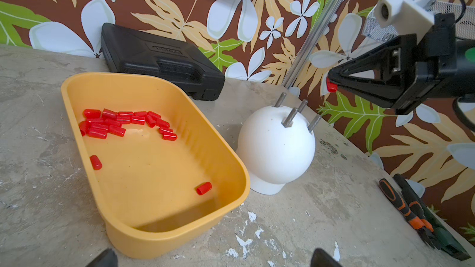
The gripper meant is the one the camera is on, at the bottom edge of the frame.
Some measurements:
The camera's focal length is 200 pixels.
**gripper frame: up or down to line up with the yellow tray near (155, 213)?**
down

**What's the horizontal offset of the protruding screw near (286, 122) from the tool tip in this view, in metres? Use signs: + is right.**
0.097

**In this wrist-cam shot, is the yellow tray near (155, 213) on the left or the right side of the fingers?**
left

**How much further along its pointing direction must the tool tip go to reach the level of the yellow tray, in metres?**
0.113

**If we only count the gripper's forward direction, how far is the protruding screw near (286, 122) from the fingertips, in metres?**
0.198

